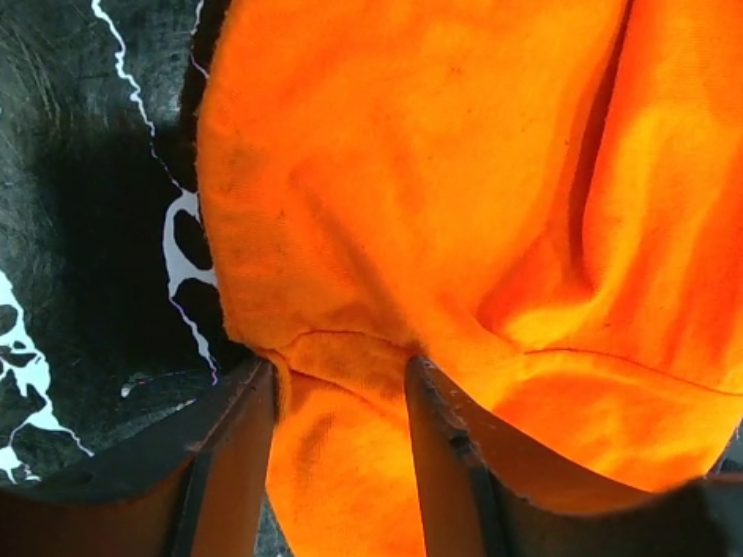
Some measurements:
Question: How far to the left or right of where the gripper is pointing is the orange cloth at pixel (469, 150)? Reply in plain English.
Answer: To be in line with the orange cloth at pixel (469, 150), the fingertips should slide 0.032 metres right.

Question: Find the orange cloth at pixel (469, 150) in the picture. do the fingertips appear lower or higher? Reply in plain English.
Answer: In the picture, the fingertips appear lower than the orange cloth at pixel (469, 150).

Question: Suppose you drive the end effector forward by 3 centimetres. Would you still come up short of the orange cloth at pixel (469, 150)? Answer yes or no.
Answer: Yes.

